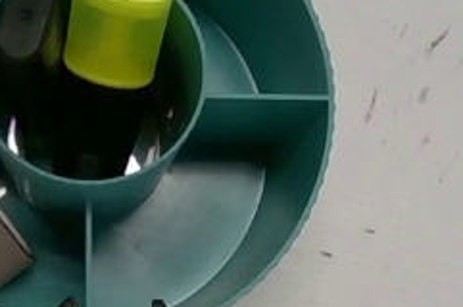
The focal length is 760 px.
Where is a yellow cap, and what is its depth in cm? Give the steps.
Location: (120, 0)
Endpoints: (70, 15), (162, 34)
Size in pixels = √((162 − 70)² + (34 − 15)²) = 94 px
True size ≈ 2.5 cm
Depth = focal length × true size ÷ size in pixels = 760 × 2.5 ÷ 94 = 20.2 cm
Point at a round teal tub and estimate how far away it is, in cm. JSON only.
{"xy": [231, 198], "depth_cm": 29.3}
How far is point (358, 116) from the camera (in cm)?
32.8
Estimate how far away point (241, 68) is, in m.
0.291
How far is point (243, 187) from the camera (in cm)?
29.3
